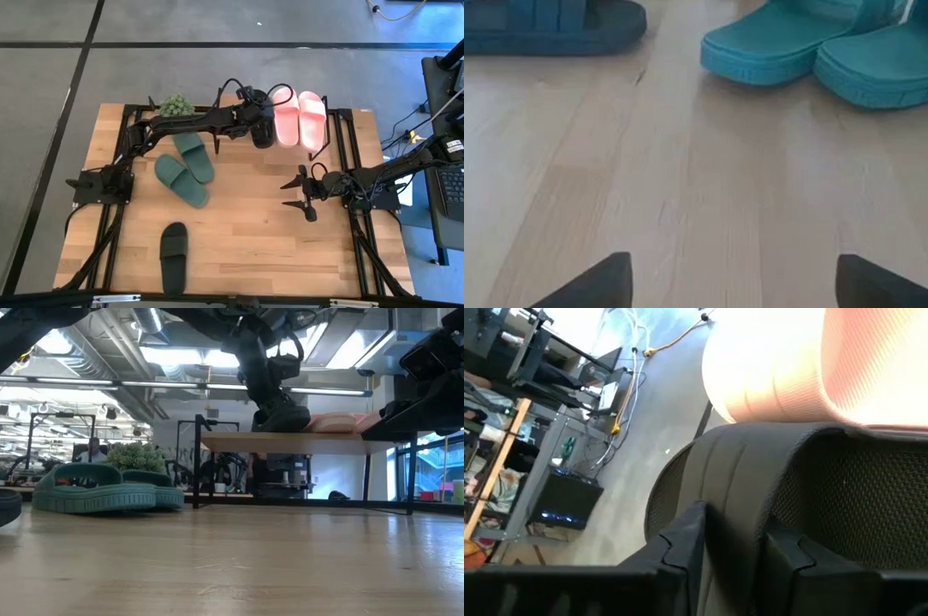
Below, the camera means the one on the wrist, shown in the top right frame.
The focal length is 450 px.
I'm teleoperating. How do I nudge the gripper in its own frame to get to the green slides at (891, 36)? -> 15.4 cm to the right, 5.8 cm up and 31.8 cm forward
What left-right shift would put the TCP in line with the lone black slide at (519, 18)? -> 17.7 cm to the left
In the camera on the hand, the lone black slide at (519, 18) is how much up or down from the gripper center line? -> 7.3 cm up
